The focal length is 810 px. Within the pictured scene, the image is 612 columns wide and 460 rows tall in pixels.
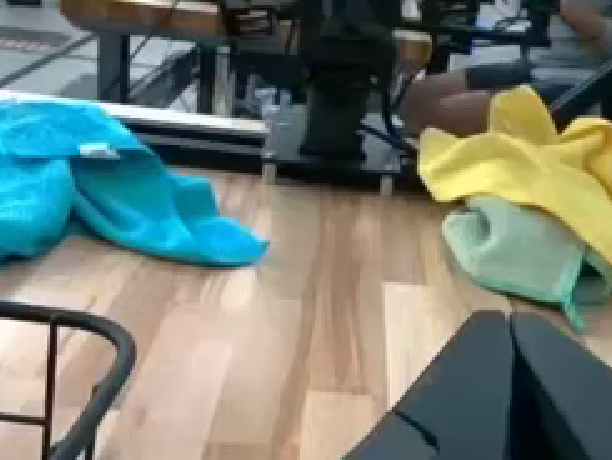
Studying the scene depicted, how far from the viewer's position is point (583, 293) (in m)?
0.569

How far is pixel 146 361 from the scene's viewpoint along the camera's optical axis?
0.468 meters

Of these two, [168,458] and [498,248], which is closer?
[168,458]

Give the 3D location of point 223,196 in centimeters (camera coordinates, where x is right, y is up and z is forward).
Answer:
(-6.7, 2.9, 71.4)

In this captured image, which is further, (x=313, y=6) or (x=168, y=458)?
(x=313, y=6)

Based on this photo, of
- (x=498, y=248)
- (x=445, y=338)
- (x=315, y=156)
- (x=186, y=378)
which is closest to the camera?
(x=186, y=378)

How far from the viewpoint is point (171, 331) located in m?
0.498

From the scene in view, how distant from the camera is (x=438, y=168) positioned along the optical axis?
69.5cm

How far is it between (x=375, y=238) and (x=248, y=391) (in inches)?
9.34

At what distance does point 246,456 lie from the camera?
395mm

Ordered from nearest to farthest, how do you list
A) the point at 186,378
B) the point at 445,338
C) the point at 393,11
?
the point at 186,378
the point at 445,338
the point at 393,11

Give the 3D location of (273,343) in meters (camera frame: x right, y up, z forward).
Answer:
(-0.017, -0.067, 0.492)

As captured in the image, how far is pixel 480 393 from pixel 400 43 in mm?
679

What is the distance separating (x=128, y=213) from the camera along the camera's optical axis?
0.612 meters

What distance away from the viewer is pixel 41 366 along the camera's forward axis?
45.8cm

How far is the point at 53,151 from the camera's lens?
0.635m

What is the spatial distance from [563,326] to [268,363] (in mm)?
205

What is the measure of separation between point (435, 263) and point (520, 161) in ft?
0.350

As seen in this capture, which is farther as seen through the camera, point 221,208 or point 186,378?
point 221,208

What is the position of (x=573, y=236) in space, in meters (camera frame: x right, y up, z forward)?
(0.195, -0.005, 0.568)

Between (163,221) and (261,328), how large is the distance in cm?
14.6

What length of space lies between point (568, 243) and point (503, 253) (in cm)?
4.8

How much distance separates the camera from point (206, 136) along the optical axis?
827 mm
